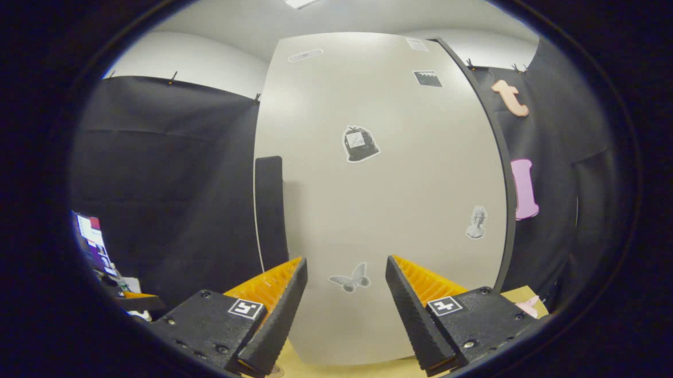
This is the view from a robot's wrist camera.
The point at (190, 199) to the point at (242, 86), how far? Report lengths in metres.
The distance is about 1.094 metres.
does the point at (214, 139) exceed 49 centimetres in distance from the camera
yes
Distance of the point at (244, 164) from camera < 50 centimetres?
no
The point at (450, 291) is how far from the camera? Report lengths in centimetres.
The camera is 7.6 centimetres from the point at (450, 291).
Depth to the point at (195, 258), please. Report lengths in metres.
Roughly 0.545 metres.
